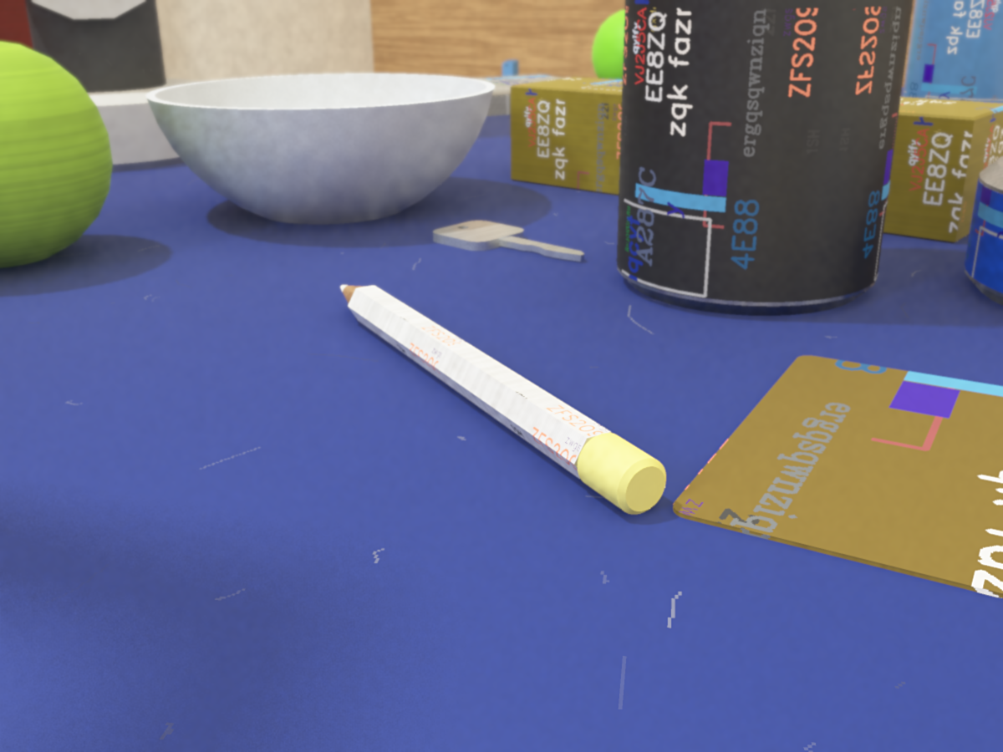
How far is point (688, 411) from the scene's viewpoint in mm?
210

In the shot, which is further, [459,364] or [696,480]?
[459,364]

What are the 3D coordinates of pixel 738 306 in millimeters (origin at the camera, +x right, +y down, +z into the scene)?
(62, -18, 264)

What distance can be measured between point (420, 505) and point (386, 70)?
497.2 cm

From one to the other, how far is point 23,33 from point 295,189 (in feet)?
1.796

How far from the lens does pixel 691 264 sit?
26.5 cm

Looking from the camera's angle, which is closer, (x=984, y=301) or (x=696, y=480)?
(x=696, y=480)

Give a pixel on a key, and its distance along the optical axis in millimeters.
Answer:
(497,238), 338 millimeters

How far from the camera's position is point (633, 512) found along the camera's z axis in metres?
0.168

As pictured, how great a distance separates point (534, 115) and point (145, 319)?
0.217 m

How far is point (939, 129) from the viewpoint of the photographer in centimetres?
32.9

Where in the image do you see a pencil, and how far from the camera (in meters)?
[516,403], 0.194 meters

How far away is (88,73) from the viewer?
48.1 cm

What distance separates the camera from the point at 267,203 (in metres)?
0.358

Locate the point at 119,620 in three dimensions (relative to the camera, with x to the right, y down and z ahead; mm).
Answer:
(-54, 35, 143)

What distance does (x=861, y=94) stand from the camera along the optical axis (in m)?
0.247

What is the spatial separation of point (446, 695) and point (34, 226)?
0.232 meters

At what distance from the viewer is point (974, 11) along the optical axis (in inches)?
18.13

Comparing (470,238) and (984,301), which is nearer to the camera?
(984,301)
